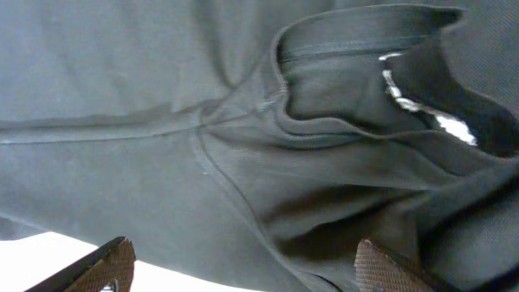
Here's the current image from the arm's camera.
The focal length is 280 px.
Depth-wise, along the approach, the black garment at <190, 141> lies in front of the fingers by 11.4 cm.
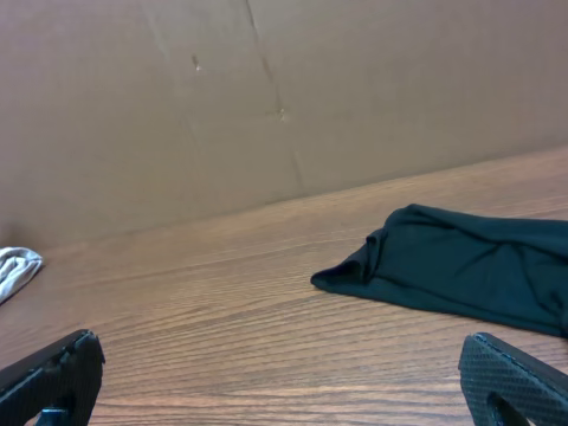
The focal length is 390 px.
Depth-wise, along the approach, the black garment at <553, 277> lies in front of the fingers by 19.0 cm.
